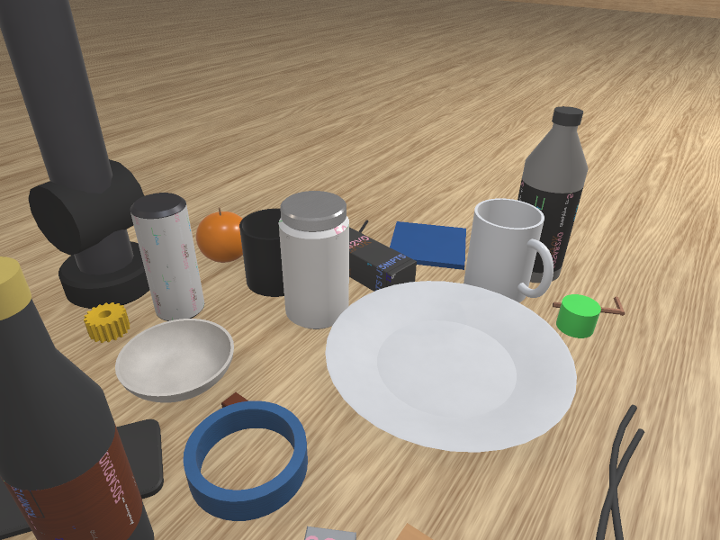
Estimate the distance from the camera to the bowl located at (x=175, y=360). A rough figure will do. From the viewpoint of this photo, the bowl located at (x=175, y=360) is 0.52 meters away.
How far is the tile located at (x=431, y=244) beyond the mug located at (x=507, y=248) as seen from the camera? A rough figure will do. The camera's distance to the tile located at (x=431, y=244) is greater than its distance to the mug located at (x=507, y=248) by 0.14 meters.
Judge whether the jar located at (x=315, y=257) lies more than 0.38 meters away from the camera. yes
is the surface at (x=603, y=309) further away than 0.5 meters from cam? yes
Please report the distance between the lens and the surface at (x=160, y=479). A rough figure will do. From the viewpoint of this photo, the surface at (x=160, y=479) is 0.40 meters away.
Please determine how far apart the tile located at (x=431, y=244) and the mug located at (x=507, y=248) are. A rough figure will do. The 3D distance between the tile located at (x=431, y=244) and the mug located at (x=507, y=248) comes to 0.16 meters.
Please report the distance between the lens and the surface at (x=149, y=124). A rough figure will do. Looking through the camera, the surface at (x=149, y=124) is about 1.14 meters away.
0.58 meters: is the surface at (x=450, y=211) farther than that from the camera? yes
